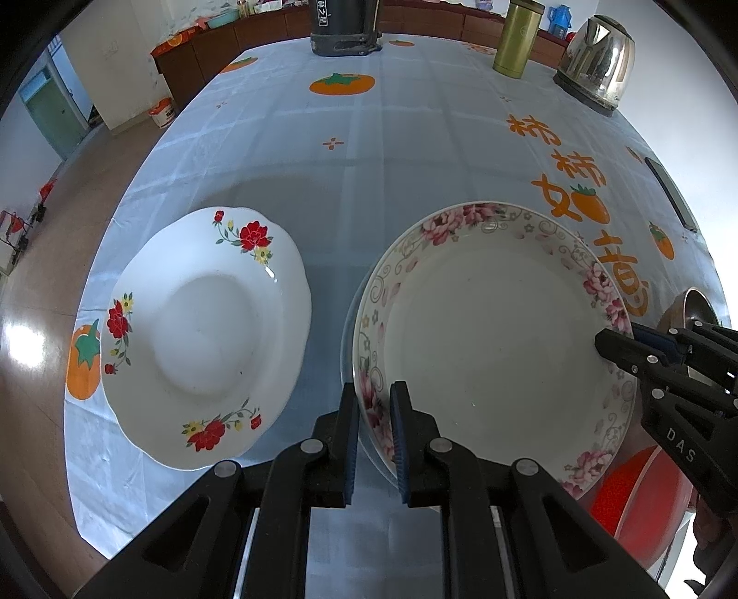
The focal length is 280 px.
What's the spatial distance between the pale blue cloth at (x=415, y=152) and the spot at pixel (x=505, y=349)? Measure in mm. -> around 193 millimetres
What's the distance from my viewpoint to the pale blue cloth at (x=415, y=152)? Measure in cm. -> around 23.0 centimetres
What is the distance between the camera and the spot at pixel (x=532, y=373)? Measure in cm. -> around 14.6 centimetres
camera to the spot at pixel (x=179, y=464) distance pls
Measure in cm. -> around 11.9 centimetres
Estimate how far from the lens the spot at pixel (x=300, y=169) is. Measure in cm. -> around 22.4 centimetres
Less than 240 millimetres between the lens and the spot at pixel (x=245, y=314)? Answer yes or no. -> yes
